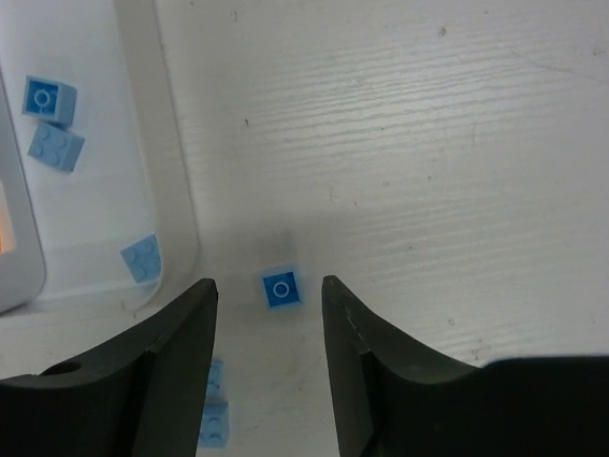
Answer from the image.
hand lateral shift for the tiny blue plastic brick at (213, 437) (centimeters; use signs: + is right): -2.6
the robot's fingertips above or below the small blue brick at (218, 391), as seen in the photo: above
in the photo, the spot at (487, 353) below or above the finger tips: below
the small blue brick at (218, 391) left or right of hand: left
